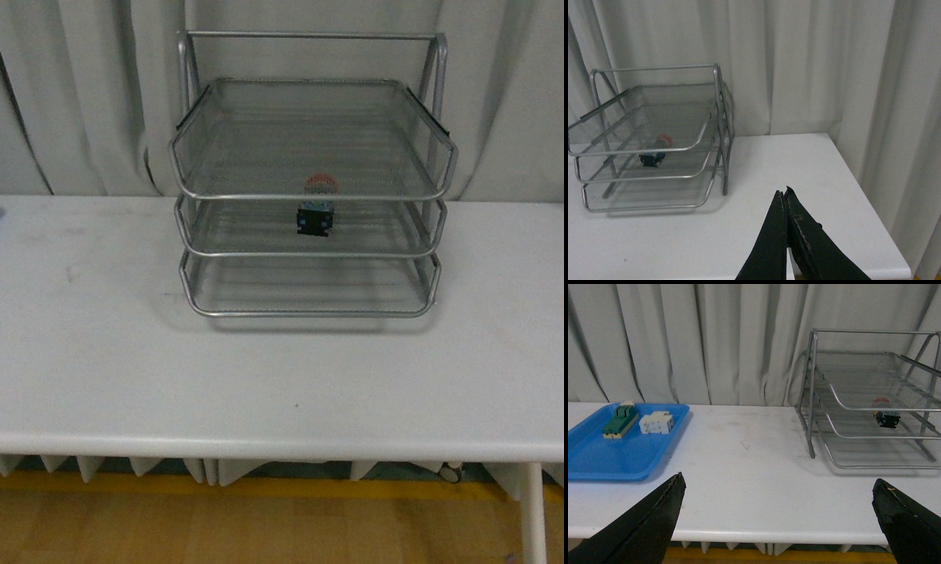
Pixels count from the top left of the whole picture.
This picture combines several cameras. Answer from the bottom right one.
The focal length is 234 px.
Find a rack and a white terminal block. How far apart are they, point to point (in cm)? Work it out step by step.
Rack: pixel (810, 395), depth ≈ 54.5 cm
White terminal block: pixel (656, 422), depth ≈ 58.6 cm
Difference across the image ≈ 38.3 cm
Depth difference = 58.6 - 54.5 = 4.1 cm
Distance = √(difference across the image² + depth difference²) = √(38.3² + 4.1²) = 38.5 cm
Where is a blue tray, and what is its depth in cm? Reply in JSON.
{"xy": [591, 459], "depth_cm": 51.6}
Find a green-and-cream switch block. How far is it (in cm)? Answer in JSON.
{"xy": [619, 419], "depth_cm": 61.1}
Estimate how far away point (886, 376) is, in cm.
67.0
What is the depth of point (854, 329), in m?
0.612
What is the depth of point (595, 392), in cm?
73.0
